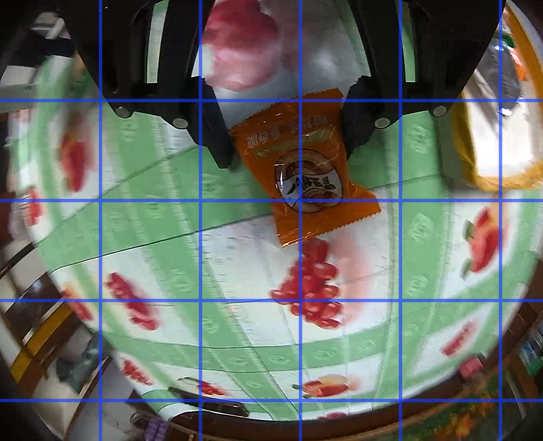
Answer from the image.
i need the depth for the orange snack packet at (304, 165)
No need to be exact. The orange snack packet at (304, 165) sits about 98 millimeters away.
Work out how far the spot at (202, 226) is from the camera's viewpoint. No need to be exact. About 141 millimeters from the camera.
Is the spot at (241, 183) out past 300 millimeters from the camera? no
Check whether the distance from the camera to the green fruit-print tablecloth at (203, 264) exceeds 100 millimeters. yes
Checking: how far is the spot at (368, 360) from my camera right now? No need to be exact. It's about 190 millimeters away.
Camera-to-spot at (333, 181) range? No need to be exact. I'd say 98 millimeters.
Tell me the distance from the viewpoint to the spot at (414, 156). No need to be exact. 117 millimeters.
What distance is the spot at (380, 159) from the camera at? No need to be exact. 120 millimeters, roughly.
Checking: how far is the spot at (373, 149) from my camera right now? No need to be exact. About 118 millimeters from the camera.
